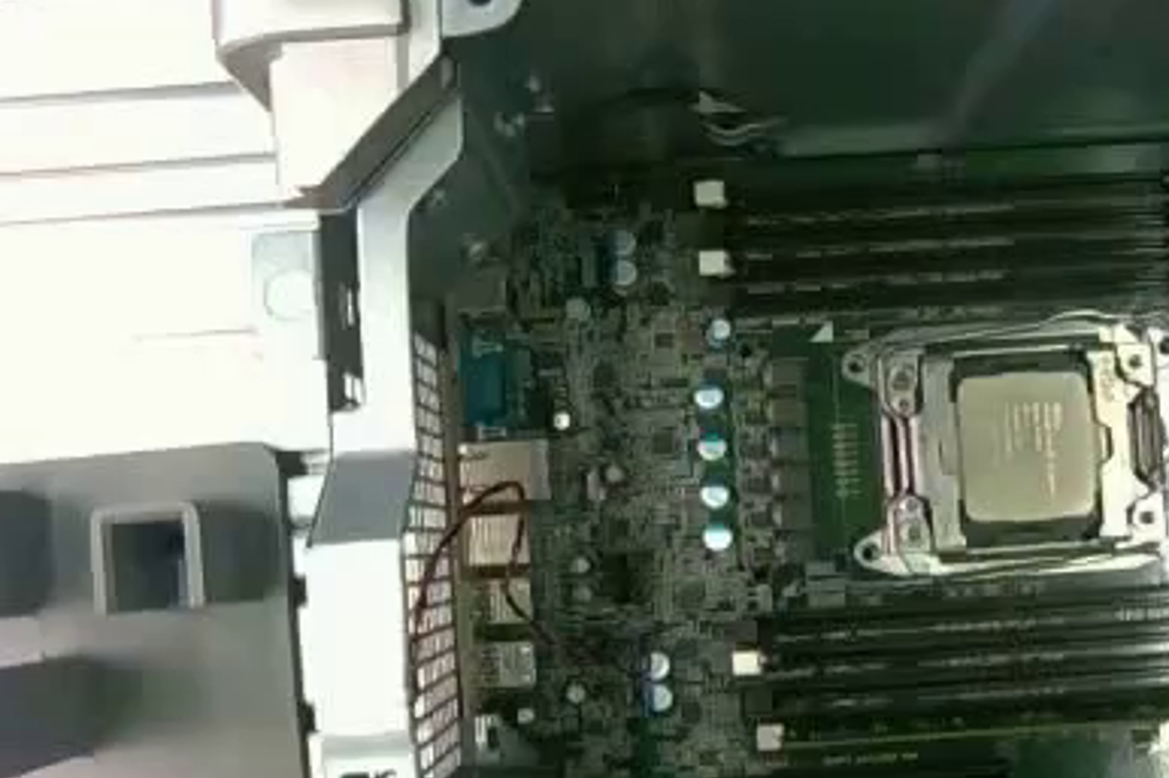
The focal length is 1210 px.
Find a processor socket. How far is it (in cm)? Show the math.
Location: (1016, 428)
Opposite edges: (882, 454), (1160, 436)
Size in the image = √((1160 − 882)² + (454 − 436)²) = 279 px
Physical size ≈ 8.3 cm
Distance from the camera = focal length × physical size ÷ size in the image = 1210 × 8.3 ÷ 279 = 36.0 cm
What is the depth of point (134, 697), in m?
0.364
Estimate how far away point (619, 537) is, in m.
0.356
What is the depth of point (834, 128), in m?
0.347
